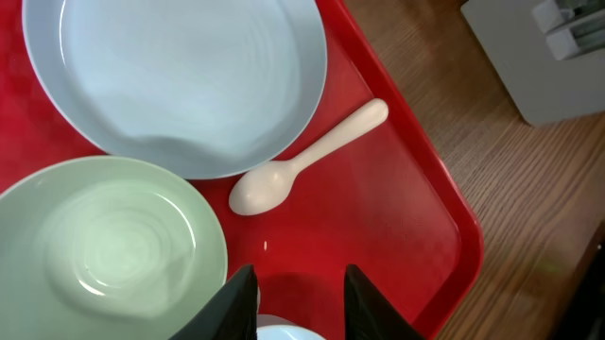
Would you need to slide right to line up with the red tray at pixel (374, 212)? Yes
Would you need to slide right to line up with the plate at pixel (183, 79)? No
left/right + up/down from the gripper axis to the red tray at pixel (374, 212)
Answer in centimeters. right by 6.4, down by 8.0
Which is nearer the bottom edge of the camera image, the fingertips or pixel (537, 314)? Pixel (537, 314)
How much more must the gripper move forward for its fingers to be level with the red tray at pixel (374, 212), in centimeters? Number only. 15.6
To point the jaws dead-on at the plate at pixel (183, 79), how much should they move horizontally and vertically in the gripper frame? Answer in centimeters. left by 8.3, up by 3.5
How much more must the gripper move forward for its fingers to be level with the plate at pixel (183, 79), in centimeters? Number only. 15.0
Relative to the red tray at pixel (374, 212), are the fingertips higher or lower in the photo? Lower
